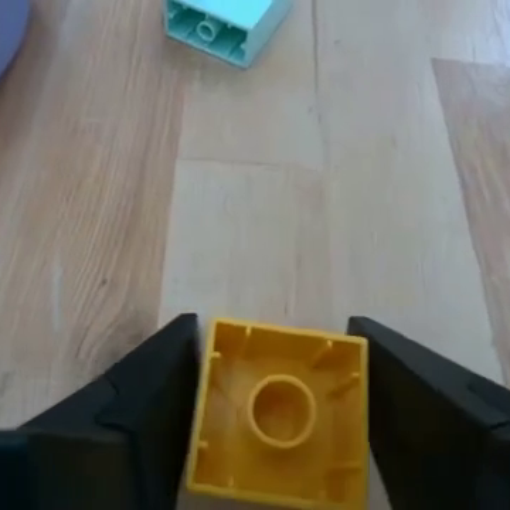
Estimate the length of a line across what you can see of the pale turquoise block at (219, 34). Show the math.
Actual span ≈ 3.3 cm
Opposite edges: (169, 34), (271, 34)
Span in the image = 271 - 169 = 102 px
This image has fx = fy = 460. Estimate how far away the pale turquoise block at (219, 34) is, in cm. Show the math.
Distance from the camera = focal length · actual span / span in the image = 460 · 3.3 / 102 = 14.9 cm
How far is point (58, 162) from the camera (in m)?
0.123
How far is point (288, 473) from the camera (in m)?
0.086
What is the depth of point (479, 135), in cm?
14.4
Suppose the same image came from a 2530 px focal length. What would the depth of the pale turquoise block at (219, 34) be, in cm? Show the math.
Distance from the camera = focal length · actual span / span in the image = 2530 · 3.3 / 102 = 81.9 cm
